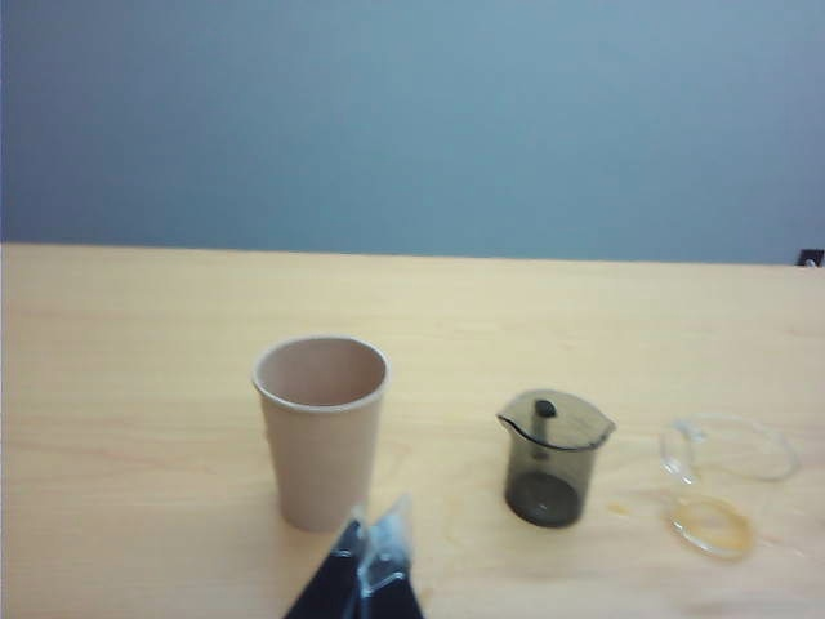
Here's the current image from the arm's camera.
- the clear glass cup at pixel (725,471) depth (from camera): 41 cm
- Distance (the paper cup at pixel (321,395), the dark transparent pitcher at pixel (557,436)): 15 cm
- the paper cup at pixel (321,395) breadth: 6 cm
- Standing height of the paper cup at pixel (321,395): 9 cm
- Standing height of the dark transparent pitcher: 6 cm
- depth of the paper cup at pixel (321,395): 36 cm
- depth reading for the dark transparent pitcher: 36 cm
